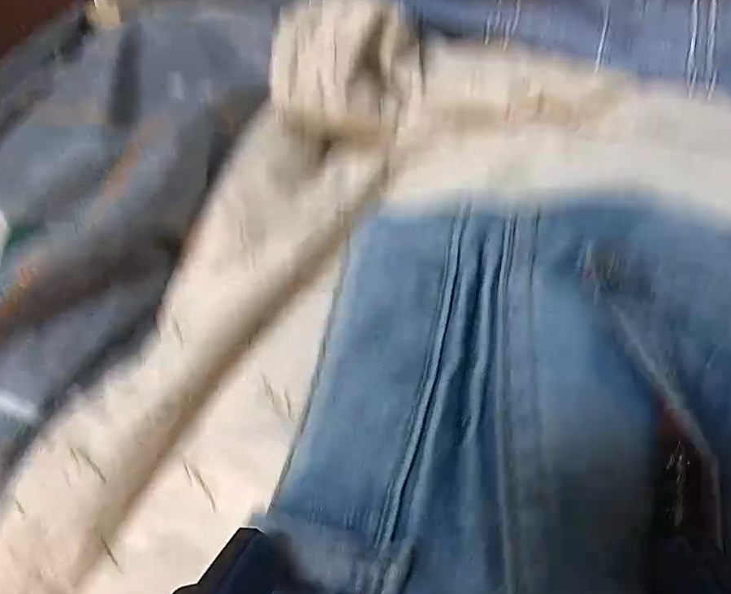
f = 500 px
jeans position in the image: x=551, y=455
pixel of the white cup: white cup not visible
